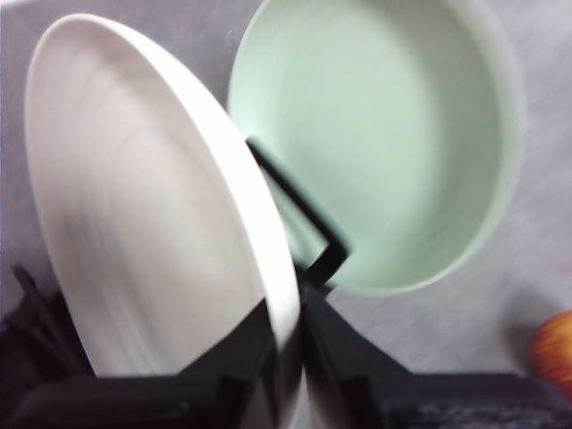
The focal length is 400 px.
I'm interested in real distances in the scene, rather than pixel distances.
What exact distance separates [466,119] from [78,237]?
21.9 cm

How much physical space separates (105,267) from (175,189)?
0.09 m

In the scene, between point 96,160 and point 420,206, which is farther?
point 420,206

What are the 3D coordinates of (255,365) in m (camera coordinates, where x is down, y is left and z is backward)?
(0.030, 0.008, -0.082)

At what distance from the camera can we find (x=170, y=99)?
0.490ft

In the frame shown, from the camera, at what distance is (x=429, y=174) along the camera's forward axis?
0.24 metres

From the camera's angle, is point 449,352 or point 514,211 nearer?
point 449,352

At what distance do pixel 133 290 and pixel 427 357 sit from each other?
0.23 metres

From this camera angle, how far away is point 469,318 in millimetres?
345

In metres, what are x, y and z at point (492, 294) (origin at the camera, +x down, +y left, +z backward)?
(0.070, -0.175, -0.359)

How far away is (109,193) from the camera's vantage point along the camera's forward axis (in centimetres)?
20.1

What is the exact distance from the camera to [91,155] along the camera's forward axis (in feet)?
0.65

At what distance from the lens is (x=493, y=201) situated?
207mm

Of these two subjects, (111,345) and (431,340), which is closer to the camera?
(111,345)

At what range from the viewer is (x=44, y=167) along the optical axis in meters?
0.21

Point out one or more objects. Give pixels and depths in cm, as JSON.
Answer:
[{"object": "plate", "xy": [153, 206], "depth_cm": 18.1}]

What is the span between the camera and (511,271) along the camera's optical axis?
37.4 cm

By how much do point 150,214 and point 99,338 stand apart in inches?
3.65
